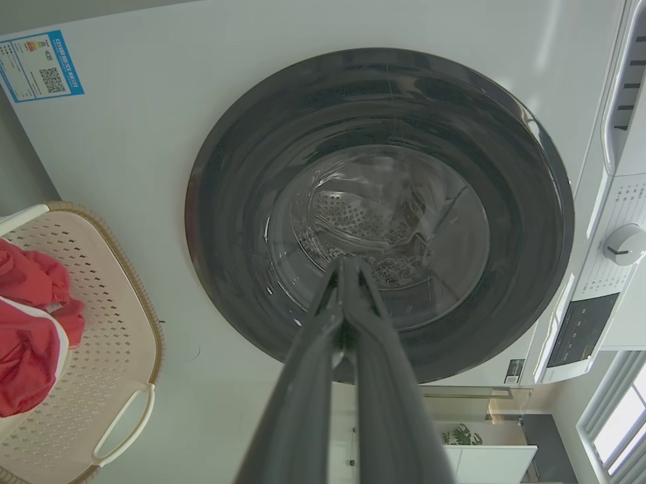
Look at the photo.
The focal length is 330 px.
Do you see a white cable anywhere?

No.

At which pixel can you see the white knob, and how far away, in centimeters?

(625,243), 40 centimetres

